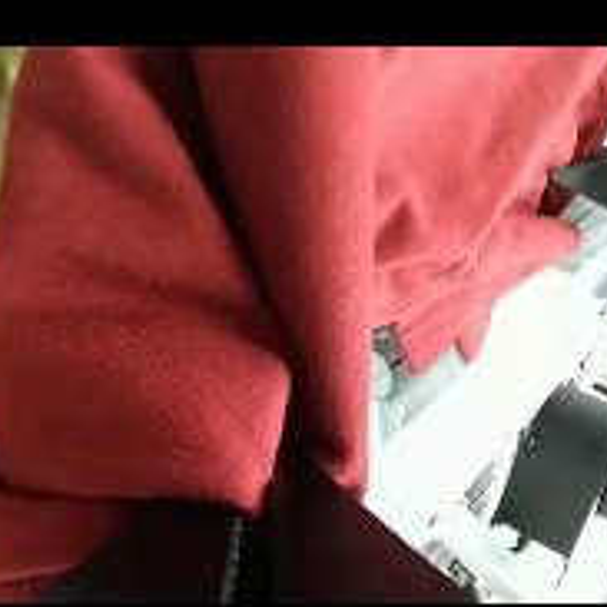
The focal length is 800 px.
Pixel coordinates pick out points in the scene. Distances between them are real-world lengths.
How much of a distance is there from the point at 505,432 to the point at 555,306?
10.9 centimetres

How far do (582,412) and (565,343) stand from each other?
0.193 ft

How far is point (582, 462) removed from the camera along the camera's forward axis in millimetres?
643

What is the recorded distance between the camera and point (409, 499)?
0.509 meters

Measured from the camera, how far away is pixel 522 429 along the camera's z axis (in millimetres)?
661

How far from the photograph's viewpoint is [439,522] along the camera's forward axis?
0.556 meters

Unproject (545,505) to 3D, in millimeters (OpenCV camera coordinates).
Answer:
(200, 168, 667)

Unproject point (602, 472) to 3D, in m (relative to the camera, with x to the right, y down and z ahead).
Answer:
(0.233, 0.133, 0.633)

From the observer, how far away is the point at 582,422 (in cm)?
65.5

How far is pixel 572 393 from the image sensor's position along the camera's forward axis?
0.683m

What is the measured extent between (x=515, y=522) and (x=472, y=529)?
15.1cm

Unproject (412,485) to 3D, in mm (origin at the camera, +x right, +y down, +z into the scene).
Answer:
(68, 114, 499)

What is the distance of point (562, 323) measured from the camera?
619 millimetres

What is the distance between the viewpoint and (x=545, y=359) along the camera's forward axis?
2.079ft

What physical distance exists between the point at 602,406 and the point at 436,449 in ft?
0.763

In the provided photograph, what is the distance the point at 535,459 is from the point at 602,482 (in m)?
0.054

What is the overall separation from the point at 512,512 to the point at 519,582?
167 mm

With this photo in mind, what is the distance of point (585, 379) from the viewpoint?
0.780 metres
